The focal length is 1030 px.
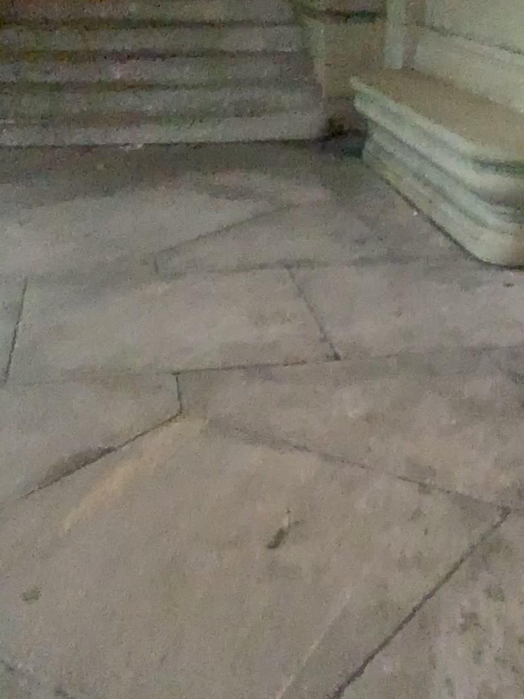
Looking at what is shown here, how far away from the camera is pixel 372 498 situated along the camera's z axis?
7.92 feet

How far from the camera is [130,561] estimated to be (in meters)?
2.19

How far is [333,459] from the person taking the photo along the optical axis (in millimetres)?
2597

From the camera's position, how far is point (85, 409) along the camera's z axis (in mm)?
2891

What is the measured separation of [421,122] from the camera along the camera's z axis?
4.78 m

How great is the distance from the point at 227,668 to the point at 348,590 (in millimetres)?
331

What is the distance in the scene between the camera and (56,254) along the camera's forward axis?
428 centimetres

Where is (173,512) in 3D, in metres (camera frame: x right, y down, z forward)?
(-0.20, 0.37, 2.38)

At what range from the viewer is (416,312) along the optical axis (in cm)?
358

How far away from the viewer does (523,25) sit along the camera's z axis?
463 cm

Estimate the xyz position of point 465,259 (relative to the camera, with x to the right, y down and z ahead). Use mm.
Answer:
(830, -369, 4159)

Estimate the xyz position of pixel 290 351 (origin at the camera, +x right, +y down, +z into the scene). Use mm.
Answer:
(90, 7, 3260)

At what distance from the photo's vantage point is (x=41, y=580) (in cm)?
213
